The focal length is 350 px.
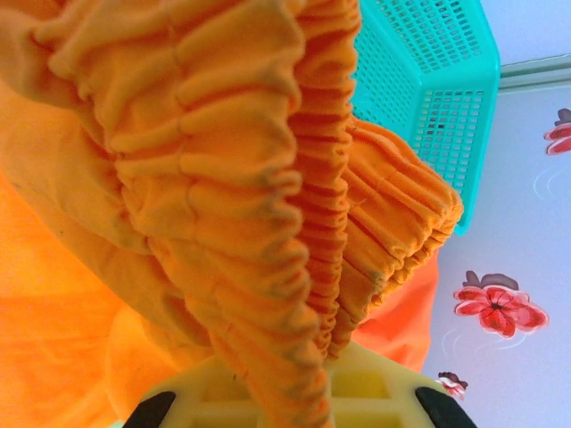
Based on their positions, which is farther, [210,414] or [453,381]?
[453,381]

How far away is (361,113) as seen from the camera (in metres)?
0.437

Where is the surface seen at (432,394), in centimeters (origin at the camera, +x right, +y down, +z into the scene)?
(2.5, 3.2, 6.0)

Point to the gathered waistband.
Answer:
(268, 178)

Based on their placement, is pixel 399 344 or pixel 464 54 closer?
pixel 399 344

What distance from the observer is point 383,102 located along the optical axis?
1.539 feet

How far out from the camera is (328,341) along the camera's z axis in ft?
0.227

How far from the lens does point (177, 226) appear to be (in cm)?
6.3

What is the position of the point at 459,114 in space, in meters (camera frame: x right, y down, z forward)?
(0.247, -0.144, 0.498)

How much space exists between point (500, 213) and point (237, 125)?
0.580 m

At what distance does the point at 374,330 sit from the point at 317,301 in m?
0.329

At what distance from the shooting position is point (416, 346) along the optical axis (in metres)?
0.433

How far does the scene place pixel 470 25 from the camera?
424mm

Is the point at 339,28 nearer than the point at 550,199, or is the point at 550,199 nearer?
the point at 339,28

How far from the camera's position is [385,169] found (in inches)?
3.17

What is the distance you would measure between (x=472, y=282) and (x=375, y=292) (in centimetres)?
53.9

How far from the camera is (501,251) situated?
0.516 meters

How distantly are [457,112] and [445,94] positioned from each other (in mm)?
37
